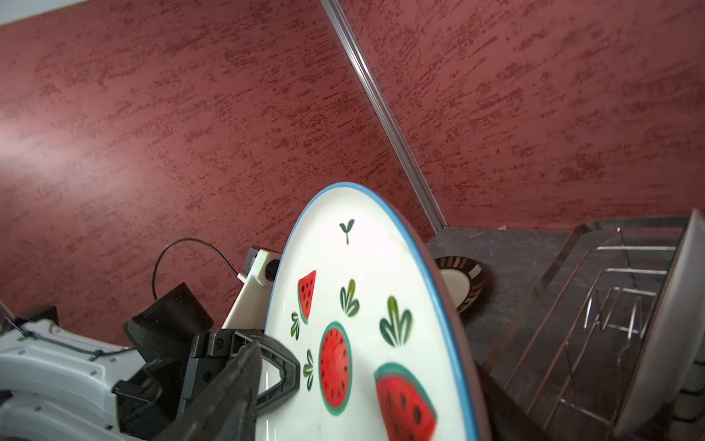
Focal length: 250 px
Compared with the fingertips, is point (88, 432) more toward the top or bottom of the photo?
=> bottom
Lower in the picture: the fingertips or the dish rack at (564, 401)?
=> the dish rack at (564, 401)
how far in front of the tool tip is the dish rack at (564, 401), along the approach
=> 9.1 centimetres
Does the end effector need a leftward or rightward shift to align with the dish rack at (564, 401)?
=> right
